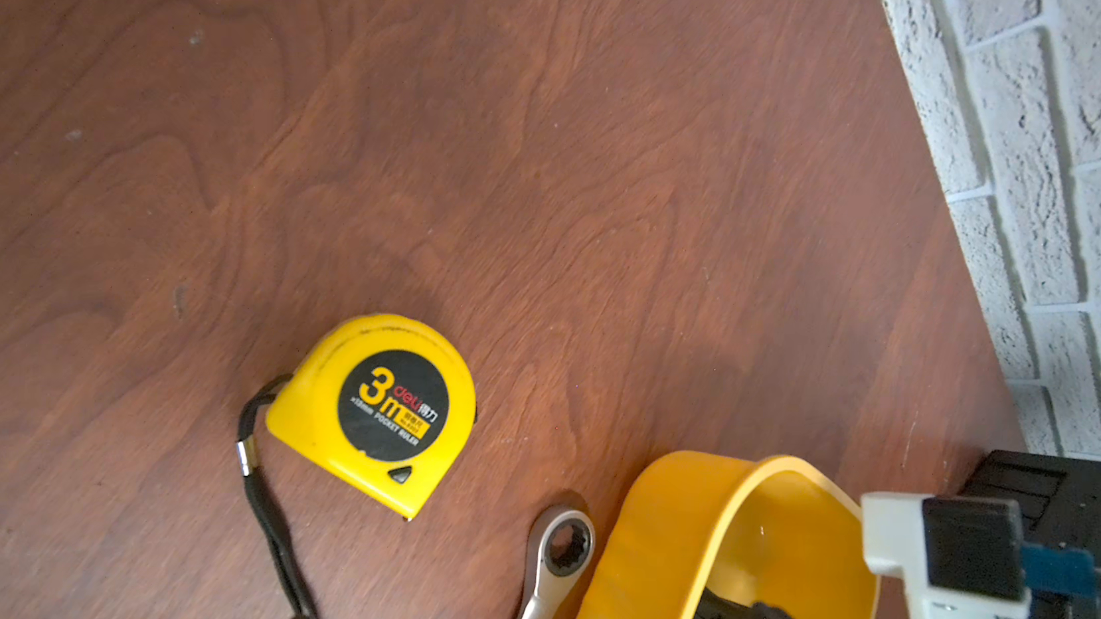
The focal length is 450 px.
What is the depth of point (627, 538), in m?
0.201
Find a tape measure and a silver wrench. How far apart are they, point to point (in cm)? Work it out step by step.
Tape measure: at (375, 405), depth ≈ 14.1 cm
Silver wrench: at (561, 538), depth ≈ 21.4 cm
Gap across the image ≈ 9.0 cm
Depth gap = 21.4 - 14.1 = 7.3 cm
Distance = √(gap across the image² + depth gap²) = √(9.0² + 7.3²) = 11.6 cm
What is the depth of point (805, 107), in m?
0.289
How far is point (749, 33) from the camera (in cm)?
25.6
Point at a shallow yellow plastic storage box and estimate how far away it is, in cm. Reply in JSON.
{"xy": [752, 530], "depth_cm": 27.6}
